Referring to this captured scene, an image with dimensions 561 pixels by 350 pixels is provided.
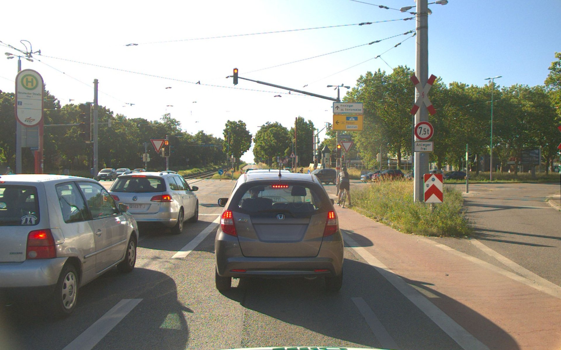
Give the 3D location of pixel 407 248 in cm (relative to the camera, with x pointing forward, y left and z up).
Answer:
(984, -256, -152)

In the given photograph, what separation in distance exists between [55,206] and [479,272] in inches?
244

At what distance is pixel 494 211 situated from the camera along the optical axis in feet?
62.3

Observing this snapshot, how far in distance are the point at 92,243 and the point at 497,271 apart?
19.8 ft

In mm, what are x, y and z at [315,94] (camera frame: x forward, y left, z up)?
(29468, -1866, 4659)

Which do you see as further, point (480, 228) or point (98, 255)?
point (480, 228)

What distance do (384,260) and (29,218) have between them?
18.6ft

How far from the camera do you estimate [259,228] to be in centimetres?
568

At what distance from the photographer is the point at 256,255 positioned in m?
5.70

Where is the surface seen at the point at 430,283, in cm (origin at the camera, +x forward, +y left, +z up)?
(667, -206, -150)

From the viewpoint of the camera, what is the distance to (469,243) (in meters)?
10.5

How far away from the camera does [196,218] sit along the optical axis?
14375 millimetres

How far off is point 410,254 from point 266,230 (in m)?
4.38

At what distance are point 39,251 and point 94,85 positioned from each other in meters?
10.1

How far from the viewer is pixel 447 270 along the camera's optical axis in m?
7.58

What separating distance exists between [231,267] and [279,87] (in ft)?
76.4

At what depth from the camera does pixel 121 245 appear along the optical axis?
21.5ft

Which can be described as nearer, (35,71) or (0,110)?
(35,71)

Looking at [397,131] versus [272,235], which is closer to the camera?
[272,235]

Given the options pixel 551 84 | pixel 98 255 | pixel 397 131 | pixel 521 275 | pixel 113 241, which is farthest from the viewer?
pixel 397 131

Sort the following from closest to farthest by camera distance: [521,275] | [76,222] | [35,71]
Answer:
[76,222], [521,275], [35,71]

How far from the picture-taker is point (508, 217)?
17072 millimetres

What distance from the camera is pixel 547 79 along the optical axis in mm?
48265
